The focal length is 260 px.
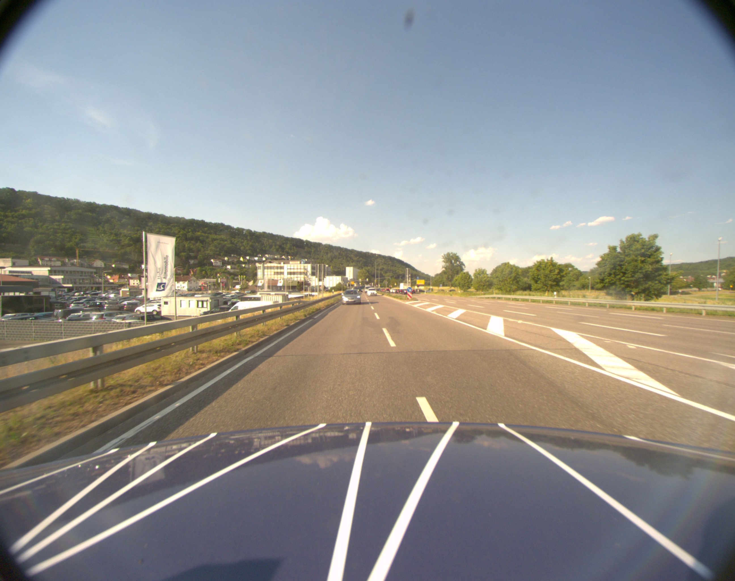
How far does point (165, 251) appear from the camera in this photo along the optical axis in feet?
54.4

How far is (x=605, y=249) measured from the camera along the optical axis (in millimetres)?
35217

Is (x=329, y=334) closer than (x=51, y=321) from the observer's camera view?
Yes

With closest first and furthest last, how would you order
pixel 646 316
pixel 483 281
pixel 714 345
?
1. pixel 714 345
2. pixel 646 316
3. pixel 483 281

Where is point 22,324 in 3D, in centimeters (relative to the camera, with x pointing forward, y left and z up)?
(2033, 2725, -249)

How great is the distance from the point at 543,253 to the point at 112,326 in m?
62.1

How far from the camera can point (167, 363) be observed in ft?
14.6

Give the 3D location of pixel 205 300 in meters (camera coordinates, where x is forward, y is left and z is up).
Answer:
(35.67, 22.59, -0.92)

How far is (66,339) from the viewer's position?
2005 cm

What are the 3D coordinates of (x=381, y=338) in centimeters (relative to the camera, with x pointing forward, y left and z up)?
(823, -40, -145)

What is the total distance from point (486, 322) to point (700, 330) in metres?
7.05

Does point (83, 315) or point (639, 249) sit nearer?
point (83, 315)

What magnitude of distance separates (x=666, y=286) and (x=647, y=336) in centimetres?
3642

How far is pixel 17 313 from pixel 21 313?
276mm

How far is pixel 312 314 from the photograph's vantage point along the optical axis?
49.2ft

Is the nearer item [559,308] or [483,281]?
[559,308]

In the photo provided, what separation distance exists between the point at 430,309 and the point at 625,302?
744 inches

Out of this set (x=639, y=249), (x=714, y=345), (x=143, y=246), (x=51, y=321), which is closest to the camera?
(x=714, y=345)

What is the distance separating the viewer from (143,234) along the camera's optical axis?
613 inches

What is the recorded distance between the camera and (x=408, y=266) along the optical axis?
30046mm

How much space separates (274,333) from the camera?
29.0 feet

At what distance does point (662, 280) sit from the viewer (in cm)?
3146

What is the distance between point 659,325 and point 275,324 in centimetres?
1483
